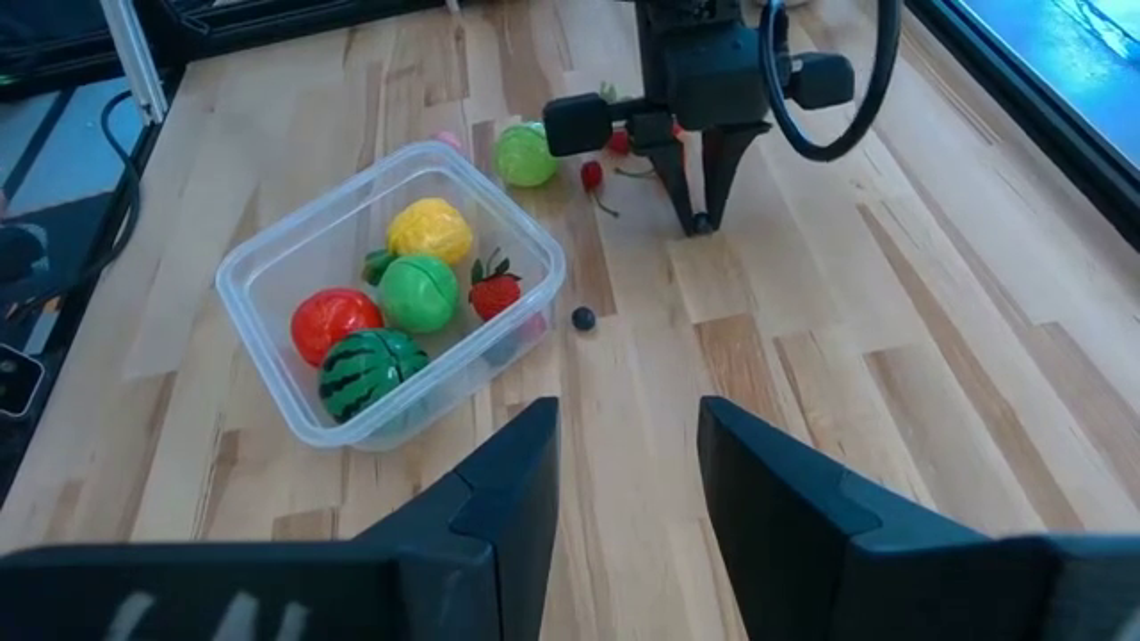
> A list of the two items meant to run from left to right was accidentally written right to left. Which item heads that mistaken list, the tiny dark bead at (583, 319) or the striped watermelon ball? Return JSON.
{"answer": "the tiny dark bead"}
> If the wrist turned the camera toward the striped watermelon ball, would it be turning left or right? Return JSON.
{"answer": "left"}
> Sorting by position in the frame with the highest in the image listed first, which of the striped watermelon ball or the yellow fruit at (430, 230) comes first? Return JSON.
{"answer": "the yellow fruit"}
